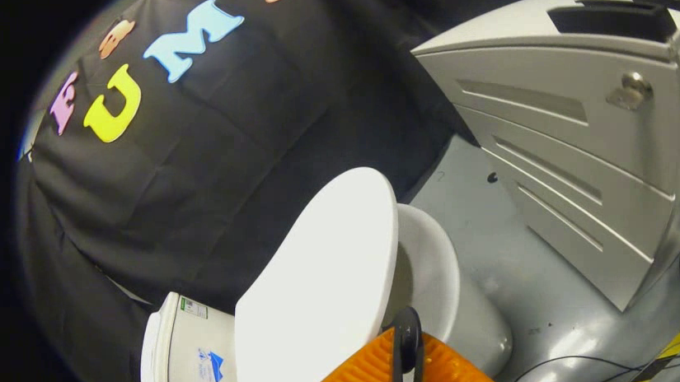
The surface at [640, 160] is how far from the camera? Along the camera's viewing axis, the surface at [640, 160] is 91 millimetres out.
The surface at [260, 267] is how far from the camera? Along the camera's viewing axis, the surface at [260, 267] is 1043 millimetres out.
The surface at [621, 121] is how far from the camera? Along the camera's viewing axis, the surface at [621, 121] is 93 millimetres out.
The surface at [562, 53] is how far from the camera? Along the camera's viewing axis, the surface at [562, 53] is 104 millimetres out.
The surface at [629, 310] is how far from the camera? Along the camera's viewing axis, the surface at [629, 310] is 195 millimetres out.
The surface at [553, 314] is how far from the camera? Along the camera's viewing axis, the surface at [553, 314] is 317 millimetres out.
